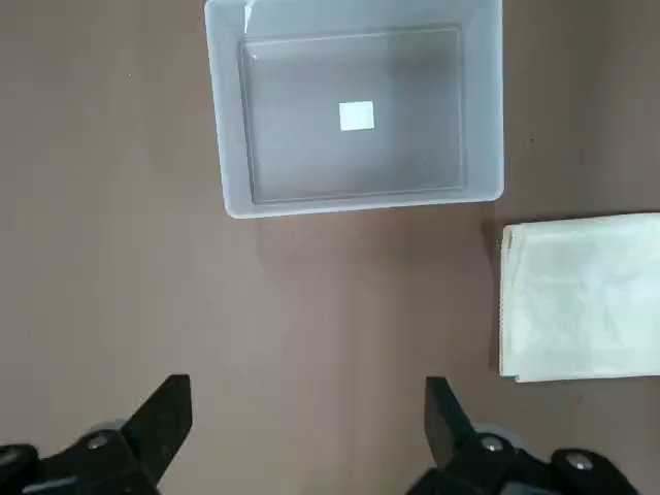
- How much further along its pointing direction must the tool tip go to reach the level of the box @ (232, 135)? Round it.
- 35 cm or so.
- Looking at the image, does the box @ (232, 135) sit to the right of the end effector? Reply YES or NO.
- NO
